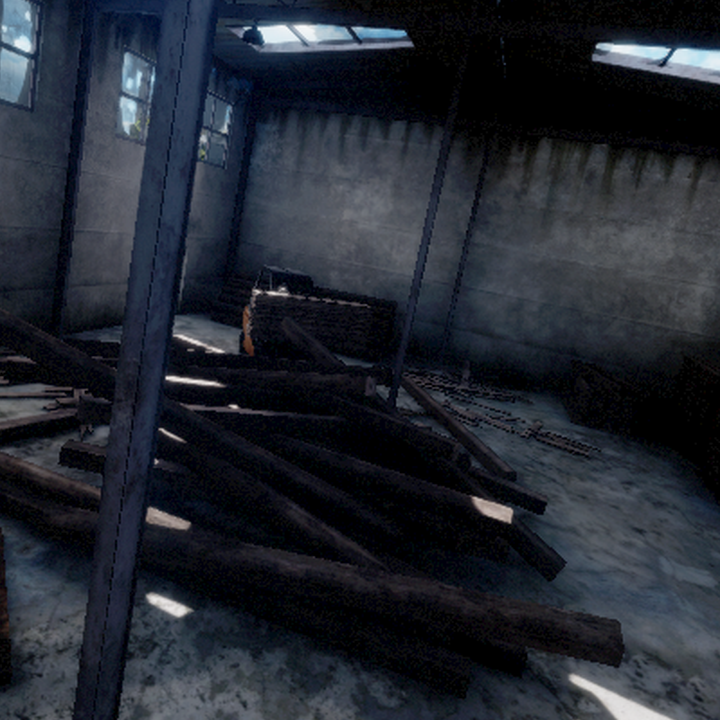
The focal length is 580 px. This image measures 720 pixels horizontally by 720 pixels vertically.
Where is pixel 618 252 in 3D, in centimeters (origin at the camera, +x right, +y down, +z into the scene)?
(725, -315, 1693)

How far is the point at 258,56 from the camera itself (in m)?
15.9

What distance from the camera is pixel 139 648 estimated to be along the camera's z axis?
4.87m

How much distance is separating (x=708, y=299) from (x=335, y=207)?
1103 centimetres

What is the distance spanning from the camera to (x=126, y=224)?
14218mm

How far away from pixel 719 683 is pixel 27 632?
257 inches

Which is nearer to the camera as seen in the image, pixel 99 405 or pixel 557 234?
pixel 99 405

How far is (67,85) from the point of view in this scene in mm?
11193

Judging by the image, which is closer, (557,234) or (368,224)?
(557,234)

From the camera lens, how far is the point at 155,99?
2.41 meters

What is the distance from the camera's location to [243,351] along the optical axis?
14912mm

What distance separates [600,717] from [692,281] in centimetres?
1420

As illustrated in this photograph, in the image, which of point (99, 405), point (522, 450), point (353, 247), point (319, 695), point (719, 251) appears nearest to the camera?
point (319, 695)

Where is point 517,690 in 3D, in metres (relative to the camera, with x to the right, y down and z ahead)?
(1.36, 2.89, 5.53)

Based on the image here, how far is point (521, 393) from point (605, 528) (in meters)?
7.77

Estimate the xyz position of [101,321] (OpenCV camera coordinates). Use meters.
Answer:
(-6.72, -1.06, 14.30)

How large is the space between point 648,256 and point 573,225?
2.16 metres

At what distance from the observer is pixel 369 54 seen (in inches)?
601

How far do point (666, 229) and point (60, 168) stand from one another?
15.7 m

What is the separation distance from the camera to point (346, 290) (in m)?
19.2

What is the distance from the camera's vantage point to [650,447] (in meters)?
14.2

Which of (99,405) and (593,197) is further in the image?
(593,197)

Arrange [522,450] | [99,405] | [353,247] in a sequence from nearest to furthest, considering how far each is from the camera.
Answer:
[99,405], [522,450], [353,247]
